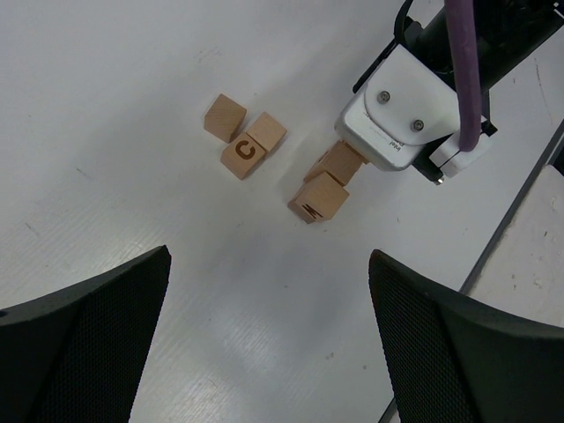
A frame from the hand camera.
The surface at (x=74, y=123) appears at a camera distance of 32 cm.
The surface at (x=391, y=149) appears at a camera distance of 16 cm.
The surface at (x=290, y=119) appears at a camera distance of 37 cm.
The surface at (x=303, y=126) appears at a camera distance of 38 cm.
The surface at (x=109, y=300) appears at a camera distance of 10 cm.
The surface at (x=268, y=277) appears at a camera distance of 34 cm.
